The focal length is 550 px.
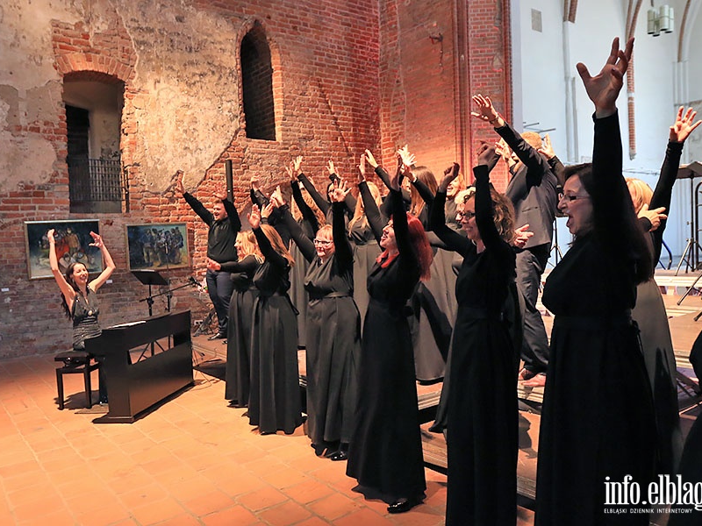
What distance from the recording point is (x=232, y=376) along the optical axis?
5.88 metres

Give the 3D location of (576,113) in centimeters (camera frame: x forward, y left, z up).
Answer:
(1606, -660, 437)

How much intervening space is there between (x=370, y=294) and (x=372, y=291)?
5 cm

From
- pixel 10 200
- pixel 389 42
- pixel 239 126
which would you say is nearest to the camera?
pixel 10 200

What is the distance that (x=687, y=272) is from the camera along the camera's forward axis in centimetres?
1355

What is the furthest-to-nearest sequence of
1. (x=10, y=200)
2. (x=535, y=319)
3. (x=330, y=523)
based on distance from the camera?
(x=10, y=200)
(x=535, y=319)
(x=330, y=523)

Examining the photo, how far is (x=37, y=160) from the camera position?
28.0 ft

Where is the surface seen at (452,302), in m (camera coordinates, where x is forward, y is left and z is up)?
(5.81, -1.07, -0.41)

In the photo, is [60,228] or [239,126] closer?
[60,228]

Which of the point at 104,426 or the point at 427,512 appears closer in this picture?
the point at 427,512

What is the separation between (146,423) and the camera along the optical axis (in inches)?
212

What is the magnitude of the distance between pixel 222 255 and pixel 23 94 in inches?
162

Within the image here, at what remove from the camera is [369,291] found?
3669mm

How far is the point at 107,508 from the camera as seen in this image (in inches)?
145

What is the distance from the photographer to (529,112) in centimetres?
1501

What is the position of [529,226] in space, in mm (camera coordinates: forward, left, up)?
(4804, -1562, 319)

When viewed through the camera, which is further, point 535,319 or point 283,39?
point 283,39

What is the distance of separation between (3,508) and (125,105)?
7342mm

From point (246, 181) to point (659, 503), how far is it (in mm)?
9503

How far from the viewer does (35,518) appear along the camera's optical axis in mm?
3582

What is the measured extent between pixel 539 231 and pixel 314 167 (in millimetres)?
7716

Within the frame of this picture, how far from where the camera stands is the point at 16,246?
8.35 metres

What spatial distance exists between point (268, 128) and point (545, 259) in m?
8.18
